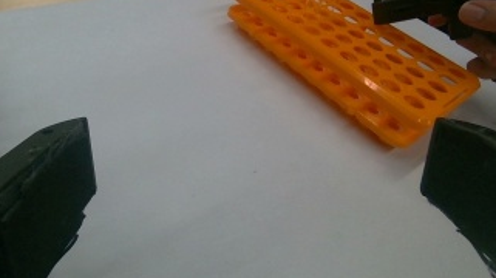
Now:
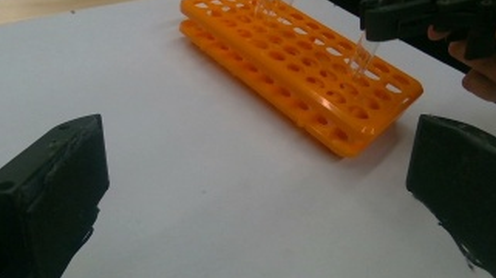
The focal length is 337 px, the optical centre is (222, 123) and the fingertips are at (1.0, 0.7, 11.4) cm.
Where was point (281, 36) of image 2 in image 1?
[332, 24]
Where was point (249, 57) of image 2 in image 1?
[301, 43]
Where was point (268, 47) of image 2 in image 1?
[319, 33]
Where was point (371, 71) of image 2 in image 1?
[425, 63]
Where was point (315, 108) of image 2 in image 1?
[368, 96]
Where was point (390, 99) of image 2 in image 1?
[445, 91]
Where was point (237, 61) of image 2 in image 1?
[285, 47]
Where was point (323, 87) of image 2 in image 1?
[377, 75]
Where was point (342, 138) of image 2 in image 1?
[393, 128]
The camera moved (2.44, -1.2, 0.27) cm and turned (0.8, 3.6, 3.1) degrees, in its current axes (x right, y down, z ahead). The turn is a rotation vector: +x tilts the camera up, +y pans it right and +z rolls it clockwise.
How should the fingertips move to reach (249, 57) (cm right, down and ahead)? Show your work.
Match in image 1: (301, 43)
Lens distortion: small
With the camera's turn undone = (301, 43) rotated by (-0.8, -3.6, -3.1) degrees = (275, 45)
Parallax in x = 275 − 249 = 26 px
Pixels from centre = 275 − 222 = 53 px
Depth = (focal length × move right − pixels from centre × move ahead) / parallax = (337 × 2.44 − 53 × 0.27) / 26 = (822.28 − 14.31) / 26 = 807.97 / 26 = 31.1 cm
Right of the camera = (x − centre x) × depth / focal length = (249 − 222) × 31.1 / 337 = 2.5 cm
Down from the camera = (y − centre y) × depth / focal length = (57 − 123) × 31.1 / 337 = -6.1 cm
From the fingertips = (right, down, depth) − fingertips = (2.5, -6.1, 31.1) − (1.0, 0.7, 11.4) = (1.5, -6.8, 19.7) cm
Between the fingers? no
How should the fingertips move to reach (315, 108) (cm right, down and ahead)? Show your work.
Match in image 1: (368, 96)
Lens distortion: small
With the camera's turn undone = (368, 96) rotated by (-0.8, -3.6, -3.1) degrees = (342, 94)
Parallax in x = 342 − 315 = 27 px
Pixels from centre = 342 − 222 = 120 px
Depth = (focal length × move right − pixels from centre × move ahead) / parallax = (337 × 2.44 − 120 × 0.27) / 27 = (822.28 − 32.4) / 27 = 789.88 / 27 = 29.3 cm
Right of the camera = (x − centre x) × depth / focal length = (315 − 222) × 29.3 / 337 = 8.1 cm
Down from the camera = (y − centre y) × depth / focal length = (108 − 123) × 29.3 / 337 = -1.3 cm
From the fingertips = (right, down, depth) − fingertips = (8.1, -1.3, 29.3) − (1.0, 0.7, 11.4) = (7.1, -2.0, 17.9) cm
Between the fingers? no
